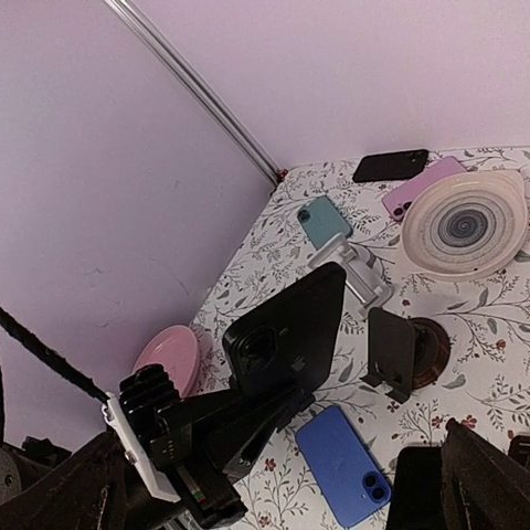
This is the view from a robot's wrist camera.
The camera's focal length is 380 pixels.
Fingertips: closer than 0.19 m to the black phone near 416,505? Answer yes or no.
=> no
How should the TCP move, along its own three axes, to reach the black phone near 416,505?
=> 0.138 m right, 0.260 m down, 0.109 m forward
